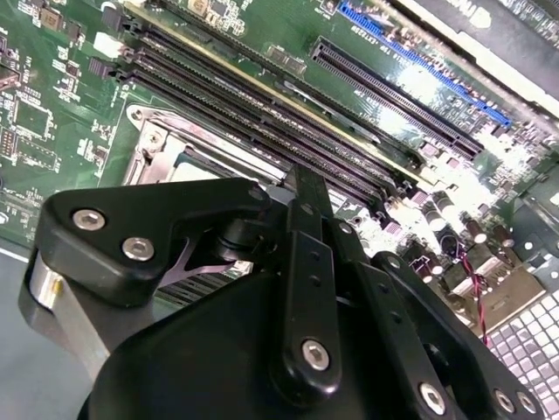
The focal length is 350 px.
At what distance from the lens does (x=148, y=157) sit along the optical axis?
0.177 m

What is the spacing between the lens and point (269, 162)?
17.7 cm

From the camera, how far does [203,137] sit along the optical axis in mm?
171

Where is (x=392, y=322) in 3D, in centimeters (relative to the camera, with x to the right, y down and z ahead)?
(2.7, 2.7, 8.2)

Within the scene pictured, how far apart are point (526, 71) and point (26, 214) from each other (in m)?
0.245

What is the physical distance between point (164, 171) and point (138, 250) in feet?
0.359

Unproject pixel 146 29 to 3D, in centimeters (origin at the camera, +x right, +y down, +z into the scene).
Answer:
(-5.5, -7.4, 14.2)

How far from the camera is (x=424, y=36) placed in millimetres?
80

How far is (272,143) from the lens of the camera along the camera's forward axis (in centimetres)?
16.8

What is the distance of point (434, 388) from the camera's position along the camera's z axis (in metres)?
0.069

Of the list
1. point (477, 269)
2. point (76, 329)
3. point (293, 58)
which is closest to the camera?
point (76, 329)

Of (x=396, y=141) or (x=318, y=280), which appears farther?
(x=396, y=141)

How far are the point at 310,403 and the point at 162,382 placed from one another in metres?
0.026

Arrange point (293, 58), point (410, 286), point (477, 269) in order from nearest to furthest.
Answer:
point (410, 286) < point (293, 58) < point (477, 269)

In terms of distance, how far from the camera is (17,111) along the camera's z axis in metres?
0.169

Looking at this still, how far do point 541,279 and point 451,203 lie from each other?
0.190 ft

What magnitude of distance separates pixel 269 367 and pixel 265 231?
5.2cm

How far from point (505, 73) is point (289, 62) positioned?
8.9cm

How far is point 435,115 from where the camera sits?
15.2 centimetres

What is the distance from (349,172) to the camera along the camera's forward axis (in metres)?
0.174

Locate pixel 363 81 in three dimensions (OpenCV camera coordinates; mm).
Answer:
(36, -53, 147)

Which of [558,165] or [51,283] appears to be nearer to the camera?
[51,283]

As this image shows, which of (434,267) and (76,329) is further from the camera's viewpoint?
(434,267)
